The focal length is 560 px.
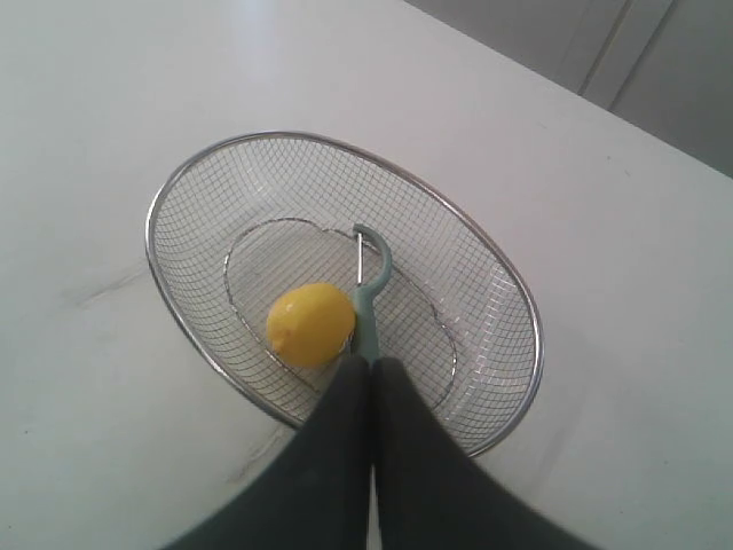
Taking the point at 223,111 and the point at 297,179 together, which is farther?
the point at 223,111

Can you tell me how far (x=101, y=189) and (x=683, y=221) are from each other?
54.3cm

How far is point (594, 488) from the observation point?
0.400 m

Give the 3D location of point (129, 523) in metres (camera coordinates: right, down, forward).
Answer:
(-0.148, 0.171, 0.359)

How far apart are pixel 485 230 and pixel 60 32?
50.6 cm

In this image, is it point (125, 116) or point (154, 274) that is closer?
point (154, 274)

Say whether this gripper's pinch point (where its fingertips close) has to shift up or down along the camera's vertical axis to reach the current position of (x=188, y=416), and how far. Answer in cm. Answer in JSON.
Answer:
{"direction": "down", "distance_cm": 8.3}

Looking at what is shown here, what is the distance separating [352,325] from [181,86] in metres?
0.342

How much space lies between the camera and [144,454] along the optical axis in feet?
1.255

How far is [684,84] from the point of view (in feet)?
3.020

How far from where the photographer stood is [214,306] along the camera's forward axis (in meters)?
0.442

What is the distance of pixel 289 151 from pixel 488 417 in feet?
0.884

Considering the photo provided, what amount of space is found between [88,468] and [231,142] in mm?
254

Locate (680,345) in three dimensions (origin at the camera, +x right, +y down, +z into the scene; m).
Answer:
(0.261, 0.079, 0.471)

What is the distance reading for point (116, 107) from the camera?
566 millimetres

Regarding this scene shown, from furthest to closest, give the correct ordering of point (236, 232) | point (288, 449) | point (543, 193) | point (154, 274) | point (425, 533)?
1. point (543, 193)
2. point (236, 232)
3. point (154, 274)
4. point (288, 449)
5. point (425, 533)

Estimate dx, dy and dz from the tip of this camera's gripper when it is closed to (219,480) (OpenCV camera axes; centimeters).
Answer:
(-9.8, 11.9, 25.8)

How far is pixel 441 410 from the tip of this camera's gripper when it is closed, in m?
0.307

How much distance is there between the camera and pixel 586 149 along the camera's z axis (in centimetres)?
59.8

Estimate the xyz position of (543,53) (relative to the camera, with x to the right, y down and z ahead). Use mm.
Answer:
(328, -363, 1047)

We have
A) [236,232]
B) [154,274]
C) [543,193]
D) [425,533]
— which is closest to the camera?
[425,533]

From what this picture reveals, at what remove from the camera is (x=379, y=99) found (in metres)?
0.613

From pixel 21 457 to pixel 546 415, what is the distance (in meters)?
0.366

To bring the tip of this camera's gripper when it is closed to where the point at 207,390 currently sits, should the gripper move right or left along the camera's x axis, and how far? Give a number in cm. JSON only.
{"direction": "left", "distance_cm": 11.6}

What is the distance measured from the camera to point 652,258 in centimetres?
52.0

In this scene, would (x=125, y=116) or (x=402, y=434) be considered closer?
(x=402, y=434)

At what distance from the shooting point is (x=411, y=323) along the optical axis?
1.492 feet
